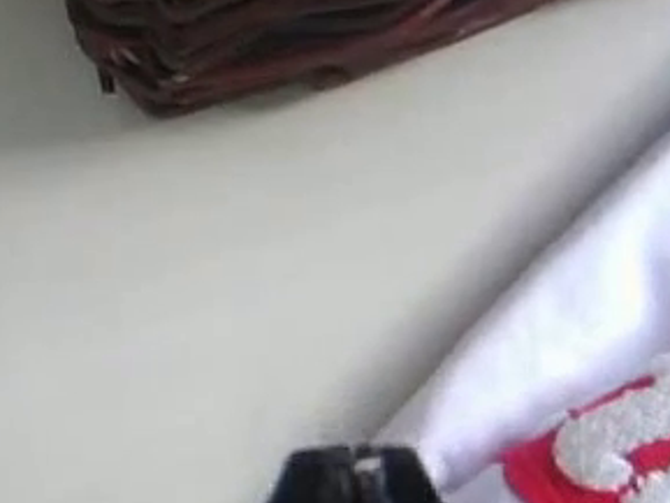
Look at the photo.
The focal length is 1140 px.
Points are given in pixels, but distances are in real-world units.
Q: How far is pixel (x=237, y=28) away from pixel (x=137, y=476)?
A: Just about 0.112 m.
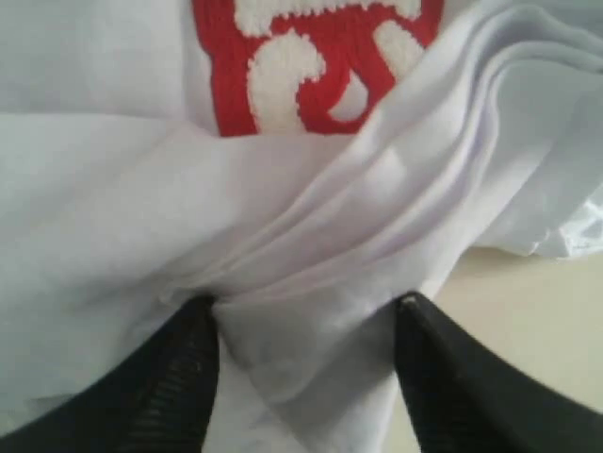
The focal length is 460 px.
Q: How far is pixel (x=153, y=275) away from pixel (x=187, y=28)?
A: Just about 0.066 m.
